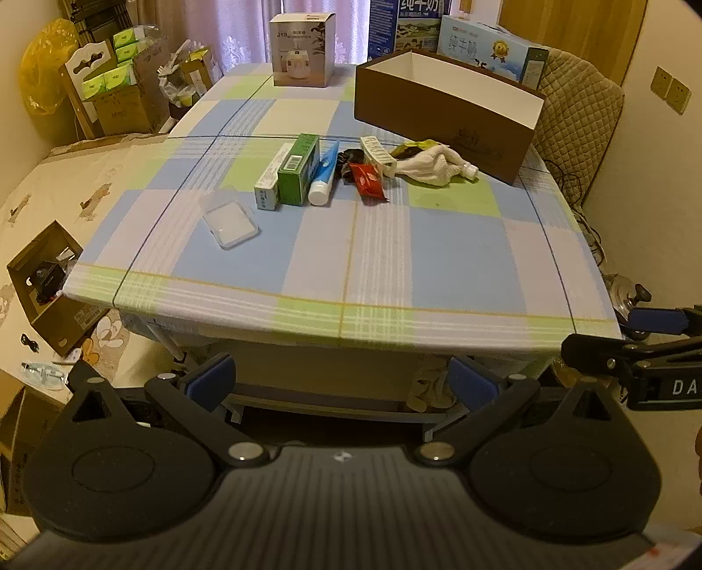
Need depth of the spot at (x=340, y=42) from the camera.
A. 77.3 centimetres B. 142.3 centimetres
B
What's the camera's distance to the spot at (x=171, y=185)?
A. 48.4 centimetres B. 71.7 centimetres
A
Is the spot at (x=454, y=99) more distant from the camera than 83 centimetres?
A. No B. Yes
A
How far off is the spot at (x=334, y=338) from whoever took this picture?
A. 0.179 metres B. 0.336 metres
B
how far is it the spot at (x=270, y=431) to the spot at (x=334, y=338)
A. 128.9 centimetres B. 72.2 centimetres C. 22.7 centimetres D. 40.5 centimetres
B
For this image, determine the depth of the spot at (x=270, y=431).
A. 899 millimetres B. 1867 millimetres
A
